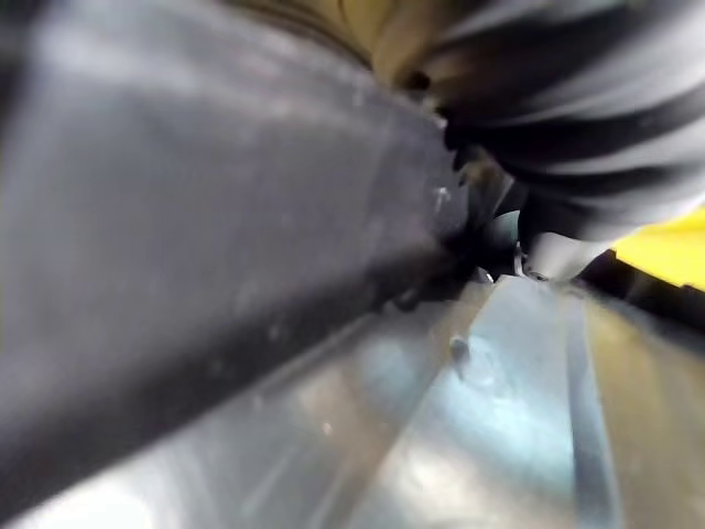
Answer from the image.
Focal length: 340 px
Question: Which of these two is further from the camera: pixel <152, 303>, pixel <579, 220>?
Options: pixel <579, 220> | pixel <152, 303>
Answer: pixel <579, 220>

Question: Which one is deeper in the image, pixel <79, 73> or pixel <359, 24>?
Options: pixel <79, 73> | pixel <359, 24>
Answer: pixel <359, 24>

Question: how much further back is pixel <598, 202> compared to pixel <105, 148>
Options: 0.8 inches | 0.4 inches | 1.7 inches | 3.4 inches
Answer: 1.7 inches

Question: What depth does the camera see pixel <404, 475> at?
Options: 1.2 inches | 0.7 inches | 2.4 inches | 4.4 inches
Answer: 4.4 inches

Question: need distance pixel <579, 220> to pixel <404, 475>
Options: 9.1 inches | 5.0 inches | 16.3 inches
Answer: 5.0 inches

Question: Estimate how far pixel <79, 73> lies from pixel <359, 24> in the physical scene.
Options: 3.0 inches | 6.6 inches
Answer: 3.0 inches

